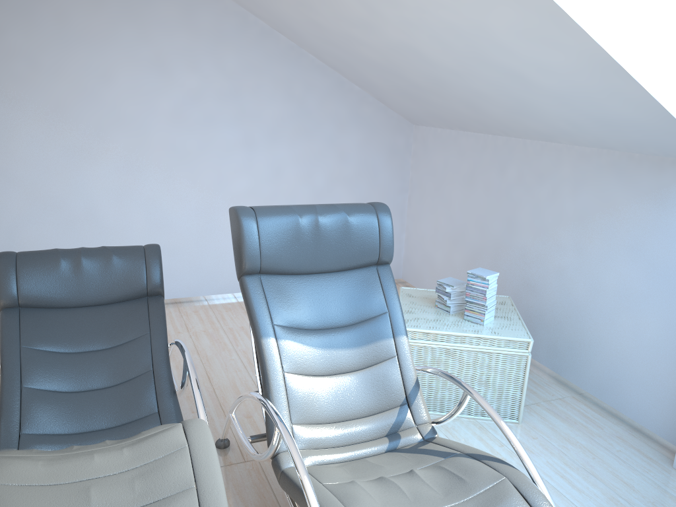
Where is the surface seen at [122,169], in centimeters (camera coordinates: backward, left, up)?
(-444, 163, 64)

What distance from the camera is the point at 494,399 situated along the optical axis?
10.8ft

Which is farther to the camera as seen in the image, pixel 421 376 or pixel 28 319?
pixel 421 376

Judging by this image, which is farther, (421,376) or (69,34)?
(69,34)

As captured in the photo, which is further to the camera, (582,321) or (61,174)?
(61,174)

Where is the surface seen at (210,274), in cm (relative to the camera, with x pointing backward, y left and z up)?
(-492, 107, -17)

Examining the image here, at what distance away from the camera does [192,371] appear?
2303mm

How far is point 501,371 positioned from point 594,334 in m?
0.73

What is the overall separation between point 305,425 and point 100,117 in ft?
10.0

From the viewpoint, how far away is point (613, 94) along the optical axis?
264 centimetres

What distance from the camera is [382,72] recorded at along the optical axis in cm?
420

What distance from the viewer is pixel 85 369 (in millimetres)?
2551

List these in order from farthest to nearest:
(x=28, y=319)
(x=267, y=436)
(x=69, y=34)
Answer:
(x=69, y=34) → (x=28, y=319) → (x=267, y=436)

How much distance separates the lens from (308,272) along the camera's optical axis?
2.60 metres

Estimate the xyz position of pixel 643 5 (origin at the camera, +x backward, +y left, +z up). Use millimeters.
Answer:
(-2321, -1213, 983)

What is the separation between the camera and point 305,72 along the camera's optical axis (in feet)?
15.7

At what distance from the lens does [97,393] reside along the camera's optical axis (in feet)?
8.20

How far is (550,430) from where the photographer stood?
3.23 metres

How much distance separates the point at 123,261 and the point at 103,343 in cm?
42

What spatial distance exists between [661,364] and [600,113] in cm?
137

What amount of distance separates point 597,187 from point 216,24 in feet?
9.71

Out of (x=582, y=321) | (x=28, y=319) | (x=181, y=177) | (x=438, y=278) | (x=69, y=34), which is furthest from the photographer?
(x=438, y=278)

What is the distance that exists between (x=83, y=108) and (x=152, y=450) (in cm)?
325
